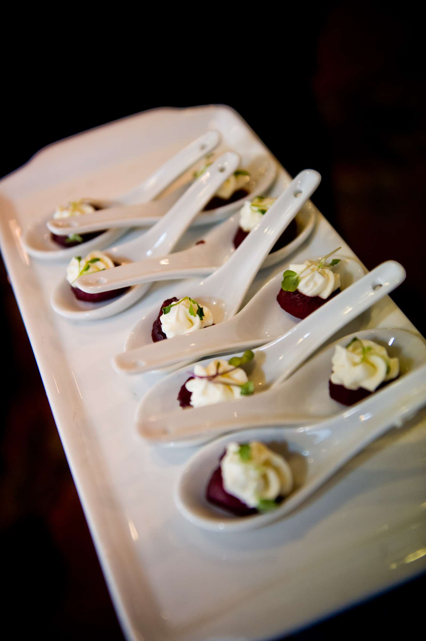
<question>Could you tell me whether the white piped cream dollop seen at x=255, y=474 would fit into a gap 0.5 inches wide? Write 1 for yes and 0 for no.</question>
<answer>0</answer>
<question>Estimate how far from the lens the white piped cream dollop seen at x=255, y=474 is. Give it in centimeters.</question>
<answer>Approximately 21.3 centimeters.</answer>
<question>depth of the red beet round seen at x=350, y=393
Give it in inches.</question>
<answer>9.4 inches, roughly.</answer>
